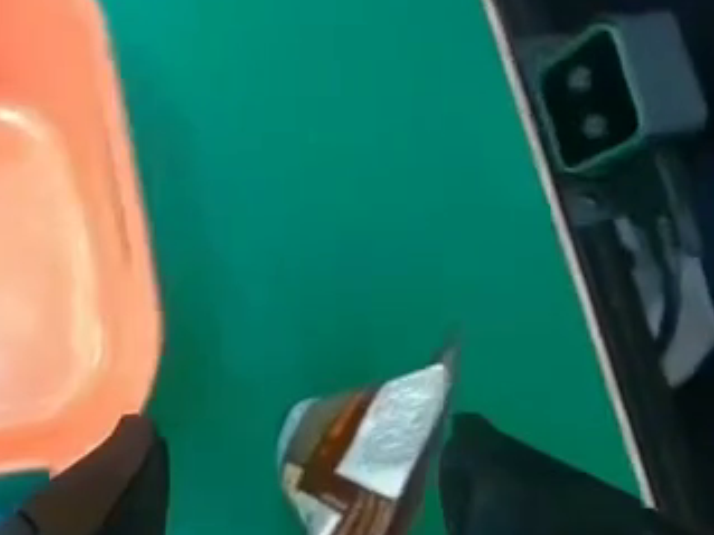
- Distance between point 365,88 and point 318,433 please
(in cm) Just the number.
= 14.4
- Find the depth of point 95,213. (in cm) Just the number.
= 23.9
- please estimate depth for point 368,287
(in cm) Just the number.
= 28.1
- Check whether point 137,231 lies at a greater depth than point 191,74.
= No.
